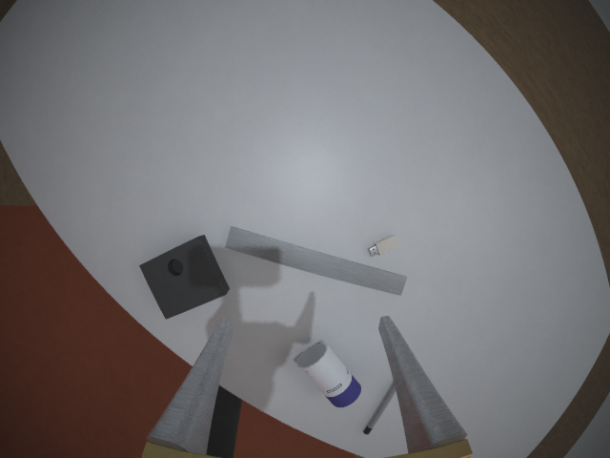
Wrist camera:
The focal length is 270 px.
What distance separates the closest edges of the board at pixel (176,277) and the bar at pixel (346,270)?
about 0.013 m
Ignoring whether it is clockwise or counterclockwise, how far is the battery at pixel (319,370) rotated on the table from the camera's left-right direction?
about 55 deg
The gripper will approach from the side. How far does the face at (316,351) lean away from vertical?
about 0 deg
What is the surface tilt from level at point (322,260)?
about 0 deg
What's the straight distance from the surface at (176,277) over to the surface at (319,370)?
about 0.142 m
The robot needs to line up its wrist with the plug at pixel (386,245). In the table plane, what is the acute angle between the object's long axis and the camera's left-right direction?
about 23 deg
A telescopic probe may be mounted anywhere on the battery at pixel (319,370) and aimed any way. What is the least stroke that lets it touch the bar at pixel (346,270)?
about 0.058 m
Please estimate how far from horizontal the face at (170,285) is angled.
about 0 deg
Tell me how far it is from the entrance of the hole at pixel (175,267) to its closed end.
about 0.011 m
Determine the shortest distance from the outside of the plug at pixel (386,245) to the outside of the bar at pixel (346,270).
about 0.009 m
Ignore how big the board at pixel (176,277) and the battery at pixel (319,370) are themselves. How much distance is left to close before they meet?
about 0.088 m
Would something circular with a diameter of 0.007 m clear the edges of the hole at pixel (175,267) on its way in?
yep
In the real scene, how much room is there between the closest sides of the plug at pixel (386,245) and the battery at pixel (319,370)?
about 0.088 m
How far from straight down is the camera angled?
about 7 deg
